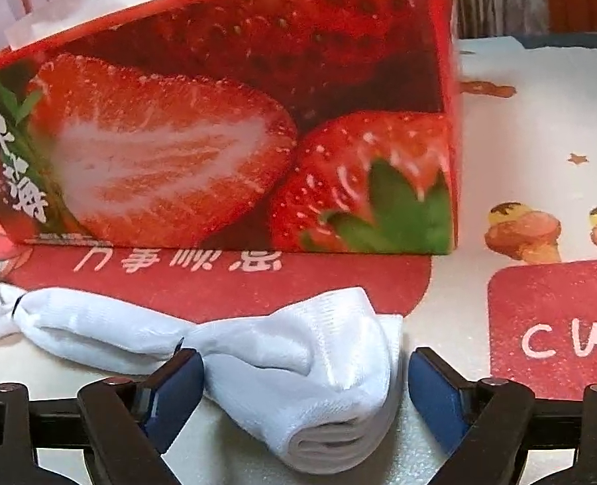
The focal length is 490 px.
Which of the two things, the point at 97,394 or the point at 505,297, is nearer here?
the point at 97,394

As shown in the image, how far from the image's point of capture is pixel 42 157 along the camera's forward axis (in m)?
0.25

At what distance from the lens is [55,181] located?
25.6cm

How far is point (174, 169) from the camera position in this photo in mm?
222

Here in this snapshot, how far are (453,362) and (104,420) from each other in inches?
4.94

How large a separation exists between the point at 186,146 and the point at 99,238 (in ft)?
0.34

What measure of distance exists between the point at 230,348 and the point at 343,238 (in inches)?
3.69

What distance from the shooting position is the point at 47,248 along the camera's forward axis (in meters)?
0.30

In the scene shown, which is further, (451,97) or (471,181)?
(471,181)

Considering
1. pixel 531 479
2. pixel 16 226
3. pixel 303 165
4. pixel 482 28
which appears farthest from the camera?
pixel 482 28

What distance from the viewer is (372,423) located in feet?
0.41

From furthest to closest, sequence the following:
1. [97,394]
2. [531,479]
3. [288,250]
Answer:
[288,250] → [531,479] → [97,394]

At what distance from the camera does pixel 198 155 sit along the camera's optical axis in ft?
0.70

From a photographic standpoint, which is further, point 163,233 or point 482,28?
point 482,28

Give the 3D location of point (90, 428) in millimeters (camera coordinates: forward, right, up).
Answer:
(75, -35, -32)

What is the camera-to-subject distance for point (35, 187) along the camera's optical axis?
0.870 ft

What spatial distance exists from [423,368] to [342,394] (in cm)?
2.2

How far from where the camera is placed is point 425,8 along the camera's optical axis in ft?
0.47

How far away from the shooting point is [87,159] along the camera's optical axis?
0.773ft

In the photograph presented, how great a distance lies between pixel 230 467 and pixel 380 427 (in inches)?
2.28

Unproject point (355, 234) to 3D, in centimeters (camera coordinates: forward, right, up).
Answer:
(21.7, 2.5, 0.4)

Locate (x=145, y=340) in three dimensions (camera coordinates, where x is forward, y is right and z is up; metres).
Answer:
(0.163, -0.053, -0.034)
